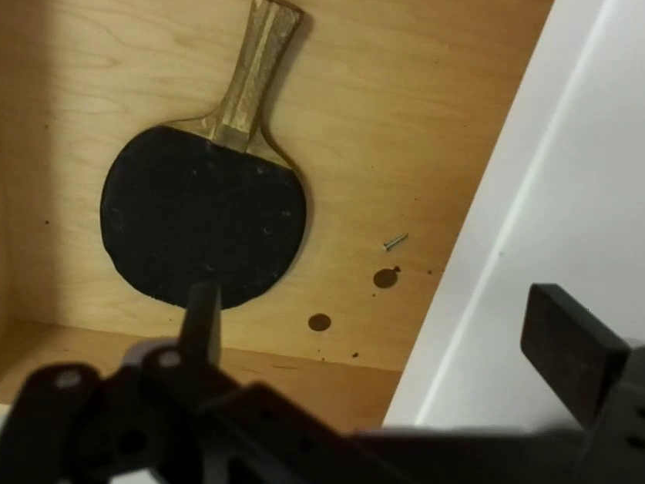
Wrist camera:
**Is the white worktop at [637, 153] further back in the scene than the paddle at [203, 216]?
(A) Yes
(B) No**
B

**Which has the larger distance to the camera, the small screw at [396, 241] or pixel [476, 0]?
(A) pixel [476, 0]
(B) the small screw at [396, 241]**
B

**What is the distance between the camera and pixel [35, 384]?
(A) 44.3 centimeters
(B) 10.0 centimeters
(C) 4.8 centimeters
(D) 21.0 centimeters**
B

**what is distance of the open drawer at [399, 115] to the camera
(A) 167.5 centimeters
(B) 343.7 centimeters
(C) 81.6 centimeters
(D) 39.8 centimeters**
D

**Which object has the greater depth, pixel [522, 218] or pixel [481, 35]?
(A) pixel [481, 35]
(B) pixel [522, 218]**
A

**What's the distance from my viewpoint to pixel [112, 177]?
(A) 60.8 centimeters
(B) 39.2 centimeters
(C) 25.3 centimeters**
B

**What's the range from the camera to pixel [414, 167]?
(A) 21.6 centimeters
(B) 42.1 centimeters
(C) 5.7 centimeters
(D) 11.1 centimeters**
B

